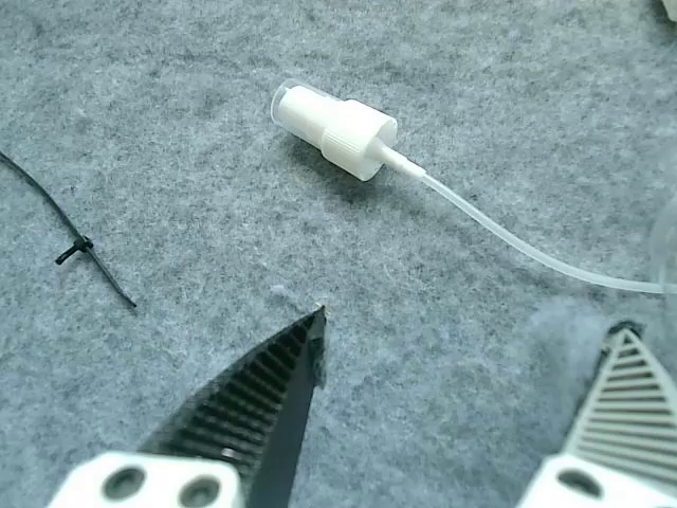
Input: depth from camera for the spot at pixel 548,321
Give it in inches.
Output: around 5.7 inches
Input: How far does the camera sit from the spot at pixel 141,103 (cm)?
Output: around 19.2 centimetres
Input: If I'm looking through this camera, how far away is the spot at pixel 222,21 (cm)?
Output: around 19.6 centimetres
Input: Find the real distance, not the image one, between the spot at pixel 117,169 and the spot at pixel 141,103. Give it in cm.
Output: around 2.9 centimetres
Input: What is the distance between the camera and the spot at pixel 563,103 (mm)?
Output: around 162 millimetres
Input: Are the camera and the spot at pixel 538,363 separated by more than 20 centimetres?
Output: no
